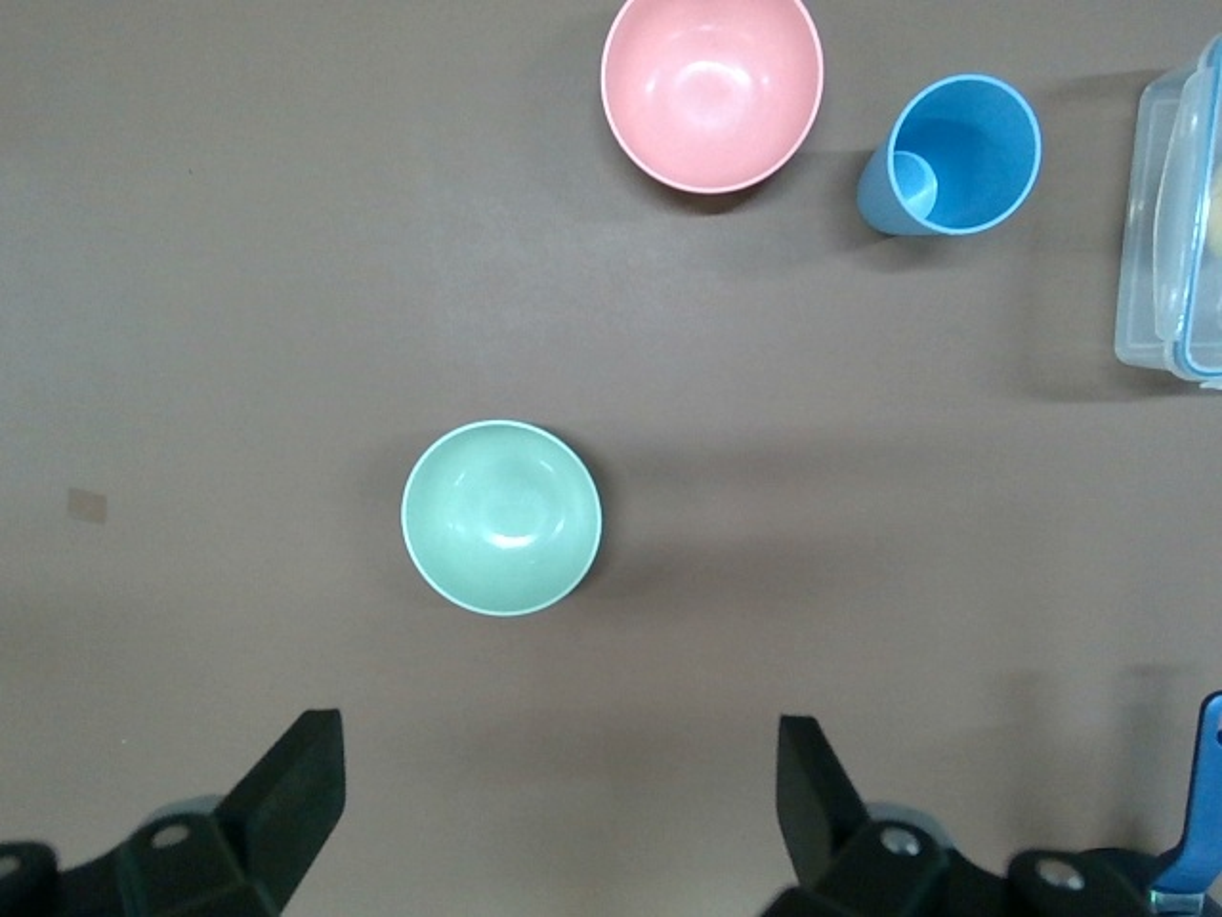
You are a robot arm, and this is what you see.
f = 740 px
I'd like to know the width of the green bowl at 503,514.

Best guess: 135 mm.

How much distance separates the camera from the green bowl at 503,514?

I'd say 544 mm.

